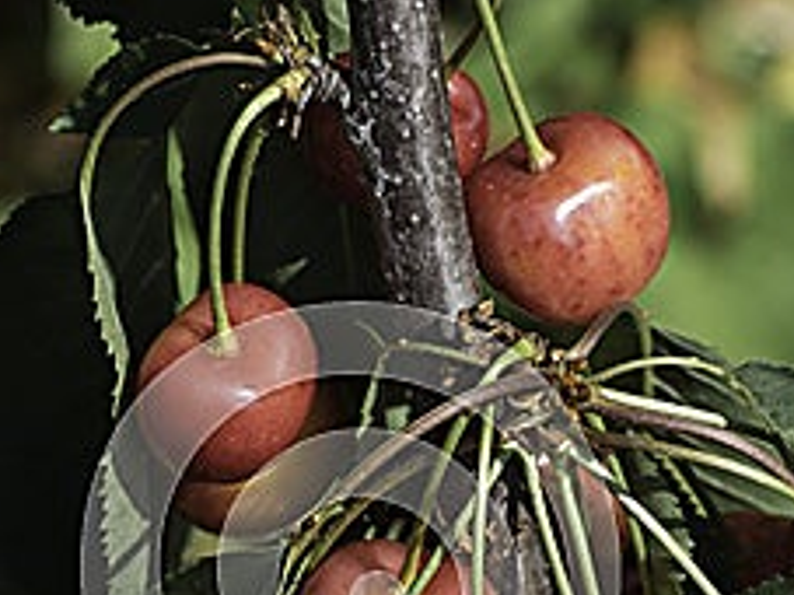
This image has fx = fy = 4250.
Q: how wide is the dark red cherry located at column 571, row 218, more than 0.4 inches?
A: Yep
